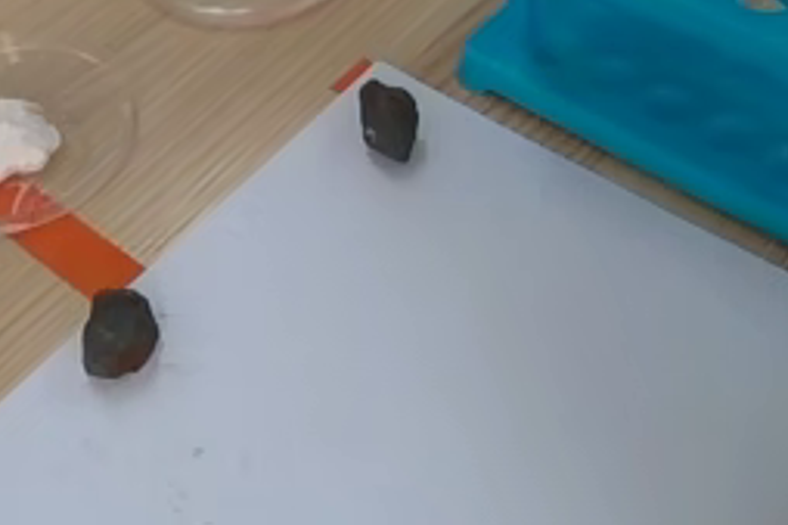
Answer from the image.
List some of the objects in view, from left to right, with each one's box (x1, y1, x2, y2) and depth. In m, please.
- dark gray stone: [81, 289, 161, 379], 0.360 m
- dark gray stone: [360, 78, 419, 165], 0.404 m

